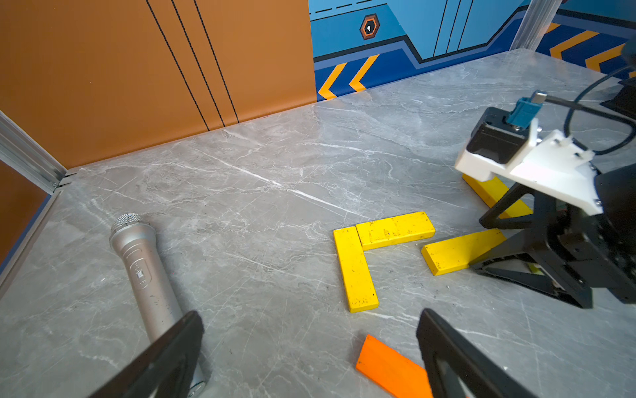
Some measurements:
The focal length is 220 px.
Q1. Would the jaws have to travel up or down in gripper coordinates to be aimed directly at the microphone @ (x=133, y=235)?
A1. down

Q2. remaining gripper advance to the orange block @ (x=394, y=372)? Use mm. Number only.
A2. 44

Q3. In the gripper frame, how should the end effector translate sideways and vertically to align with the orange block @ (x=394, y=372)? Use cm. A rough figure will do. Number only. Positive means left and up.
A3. -7, -13

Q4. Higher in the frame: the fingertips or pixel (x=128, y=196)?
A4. pixel (x=128, y=196)

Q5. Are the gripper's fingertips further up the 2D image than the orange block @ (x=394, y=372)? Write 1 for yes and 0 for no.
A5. 1

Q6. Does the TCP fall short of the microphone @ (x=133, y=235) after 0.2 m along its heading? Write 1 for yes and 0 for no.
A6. 0

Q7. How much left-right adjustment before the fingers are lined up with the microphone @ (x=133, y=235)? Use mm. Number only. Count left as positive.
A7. +224

